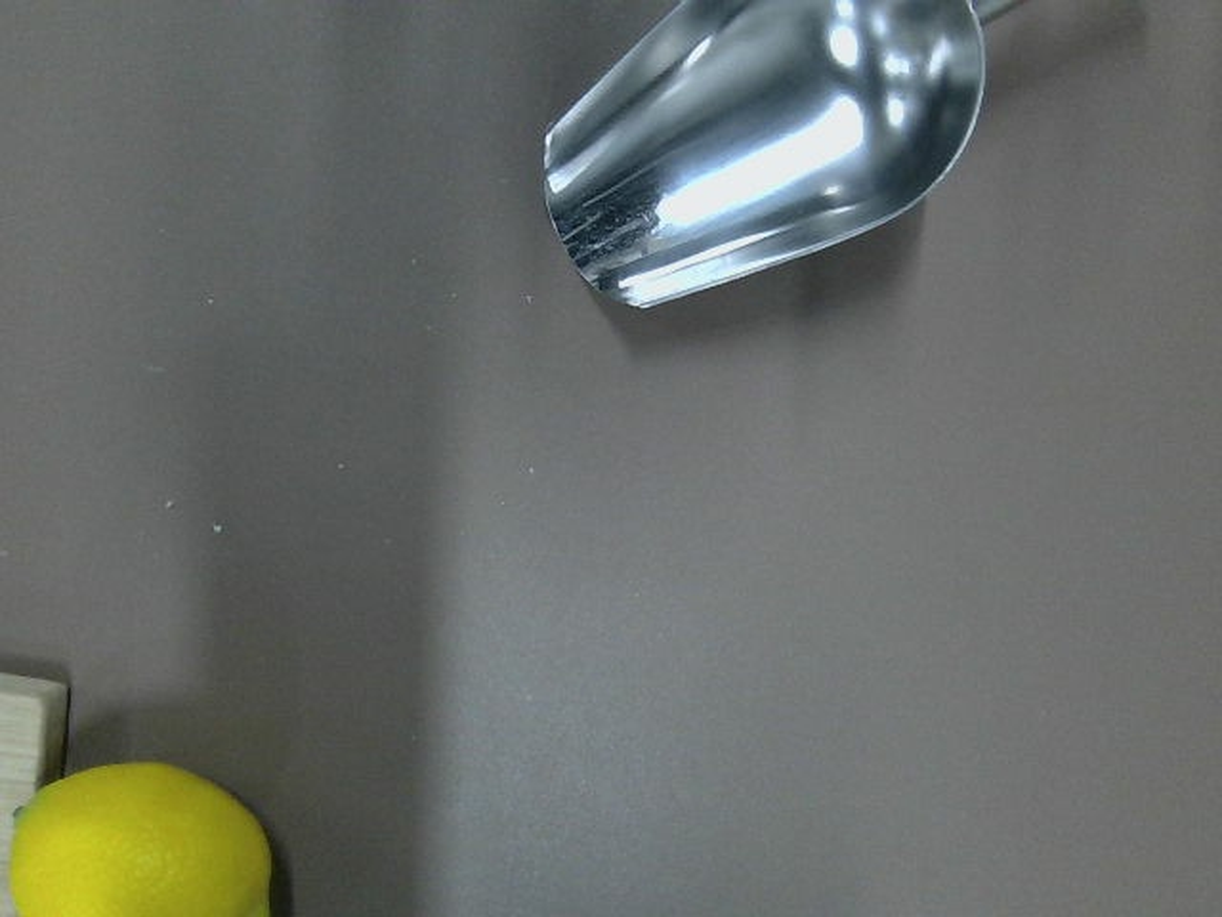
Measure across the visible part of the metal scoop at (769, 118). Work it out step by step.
True size ≈ 14.8 cm
Edge pixels: (547, 193), (982, 48)
Size in the image = sqrt((982 - 547)^2 + (193 - 48)^2) = 459 px
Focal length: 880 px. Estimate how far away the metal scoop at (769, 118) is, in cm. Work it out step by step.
Distance from the camera = focal length * true size / size in the image = 880 * 14.8 / 459 = 28.4 cm
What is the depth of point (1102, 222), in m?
0.328
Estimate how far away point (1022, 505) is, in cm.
33.7
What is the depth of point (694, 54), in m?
0.295
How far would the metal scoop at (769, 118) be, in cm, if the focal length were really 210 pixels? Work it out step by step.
Distance from the camera = focal length * true size / size in the image = 210 * 14.8 / 459 = 6.8 cm
